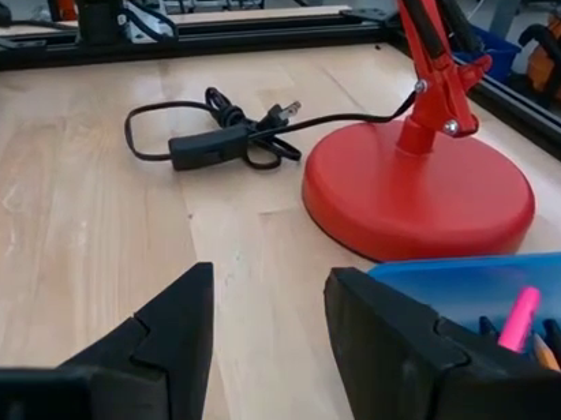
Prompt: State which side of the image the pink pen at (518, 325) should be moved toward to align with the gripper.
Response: Left.

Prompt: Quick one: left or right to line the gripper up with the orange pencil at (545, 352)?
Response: Right.

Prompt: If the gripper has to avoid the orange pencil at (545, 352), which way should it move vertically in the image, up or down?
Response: Up.

